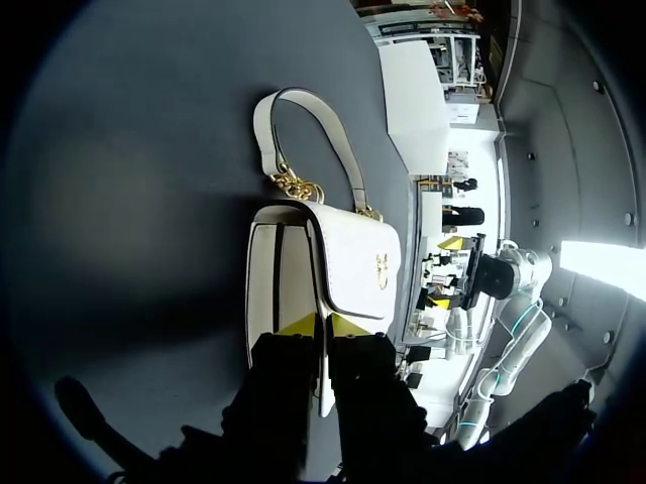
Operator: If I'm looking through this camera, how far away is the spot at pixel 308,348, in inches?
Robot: 3.1
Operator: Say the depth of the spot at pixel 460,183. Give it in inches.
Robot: 155.4
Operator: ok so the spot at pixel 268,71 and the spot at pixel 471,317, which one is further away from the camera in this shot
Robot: spot at pixel 471,317
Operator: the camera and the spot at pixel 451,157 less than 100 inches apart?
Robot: no
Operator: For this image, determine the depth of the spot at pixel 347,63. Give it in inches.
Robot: 9.9
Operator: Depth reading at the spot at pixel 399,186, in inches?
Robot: 22.8
